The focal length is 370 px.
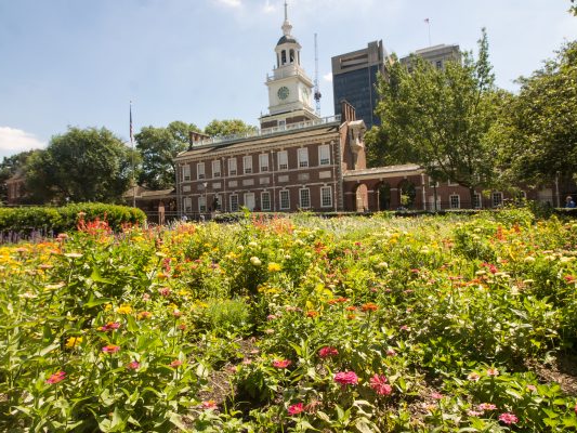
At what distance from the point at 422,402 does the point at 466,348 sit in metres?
0.68

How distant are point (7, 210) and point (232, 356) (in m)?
14.8

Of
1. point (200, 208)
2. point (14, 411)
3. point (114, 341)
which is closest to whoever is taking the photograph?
point (14, 411)

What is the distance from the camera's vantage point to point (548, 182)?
16981 mm

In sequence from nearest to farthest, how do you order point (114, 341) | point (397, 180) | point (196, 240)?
1. point (114, 341)
2. point (196, 240)
3. point (397, 180)

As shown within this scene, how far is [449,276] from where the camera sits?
13.2 ft

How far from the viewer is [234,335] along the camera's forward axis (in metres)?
3.43

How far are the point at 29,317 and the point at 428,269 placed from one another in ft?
13.9

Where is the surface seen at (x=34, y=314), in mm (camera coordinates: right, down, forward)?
(-1785, 686, 2555)

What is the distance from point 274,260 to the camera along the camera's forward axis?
479 cm

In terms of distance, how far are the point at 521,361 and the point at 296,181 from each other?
33.0 metres

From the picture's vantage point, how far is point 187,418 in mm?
2464

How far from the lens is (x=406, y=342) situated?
313cm

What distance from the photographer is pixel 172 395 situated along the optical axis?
6.17ft

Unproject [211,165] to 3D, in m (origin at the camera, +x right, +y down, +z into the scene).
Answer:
(-8.51, -5.69, 40.48)

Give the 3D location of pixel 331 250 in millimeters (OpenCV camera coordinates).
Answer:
(712, 563, 6112)

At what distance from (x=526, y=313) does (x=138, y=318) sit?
3.14 meters

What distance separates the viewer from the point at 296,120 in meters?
47.2

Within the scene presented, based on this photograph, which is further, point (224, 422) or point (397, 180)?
point (397, 180)

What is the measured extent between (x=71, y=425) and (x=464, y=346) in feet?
9.28

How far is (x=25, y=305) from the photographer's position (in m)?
2.57

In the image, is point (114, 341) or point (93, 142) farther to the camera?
point (93, 142)

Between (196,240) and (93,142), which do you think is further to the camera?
(93,142)
